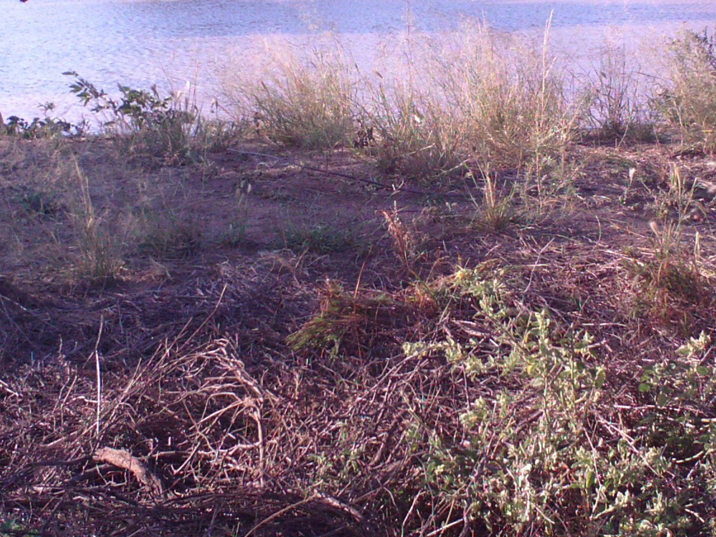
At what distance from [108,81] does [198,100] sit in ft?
11.4

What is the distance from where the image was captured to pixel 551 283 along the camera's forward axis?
3522 millimetres

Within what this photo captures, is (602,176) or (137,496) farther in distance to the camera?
(602,176)

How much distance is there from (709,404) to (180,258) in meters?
2.09

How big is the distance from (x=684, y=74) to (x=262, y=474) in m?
4.28

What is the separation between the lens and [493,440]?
2878mm

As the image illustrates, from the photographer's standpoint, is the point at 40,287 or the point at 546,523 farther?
the point at 40,287

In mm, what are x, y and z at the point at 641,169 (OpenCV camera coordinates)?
(1420, -494, 5198)

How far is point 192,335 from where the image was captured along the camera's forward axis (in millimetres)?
3434

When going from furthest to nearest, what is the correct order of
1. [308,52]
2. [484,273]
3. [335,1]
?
[335,1] > [308,52] > [484,273]

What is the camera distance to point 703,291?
3357mm

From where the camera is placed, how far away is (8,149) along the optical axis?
19.6 feet

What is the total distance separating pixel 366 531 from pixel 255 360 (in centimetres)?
78

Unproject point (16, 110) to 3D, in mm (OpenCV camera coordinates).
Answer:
(-3066, -1450, 10114)

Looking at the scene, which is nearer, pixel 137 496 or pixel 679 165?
pixel 137 496

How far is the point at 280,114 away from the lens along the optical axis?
634cm

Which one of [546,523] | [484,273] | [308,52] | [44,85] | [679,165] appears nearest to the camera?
[546,523]

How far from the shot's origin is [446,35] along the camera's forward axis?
771cm

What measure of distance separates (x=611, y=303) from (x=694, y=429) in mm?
658

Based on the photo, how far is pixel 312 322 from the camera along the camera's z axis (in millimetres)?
3320

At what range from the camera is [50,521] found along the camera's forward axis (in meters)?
2.70

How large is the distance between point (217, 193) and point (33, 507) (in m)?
2.54

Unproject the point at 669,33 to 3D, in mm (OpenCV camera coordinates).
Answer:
(3062, -2311, 10116)
